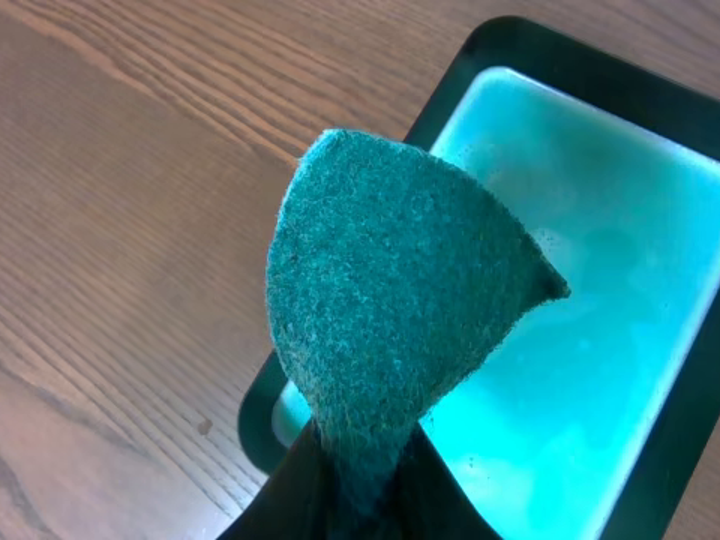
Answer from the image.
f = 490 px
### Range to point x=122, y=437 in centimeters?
~27.4 centimetres

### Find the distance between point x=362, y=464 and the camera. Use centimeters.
~7.2 centimetres

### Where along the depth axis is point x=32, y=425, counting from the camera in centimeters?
~28.1 centimetres

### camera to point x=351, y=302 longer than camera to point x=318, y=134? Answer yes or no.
no

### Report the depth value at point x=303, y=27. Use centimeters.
~32.0 centimetres

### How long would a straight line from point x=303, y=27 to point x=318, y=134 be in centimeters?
~7.9 centimetres

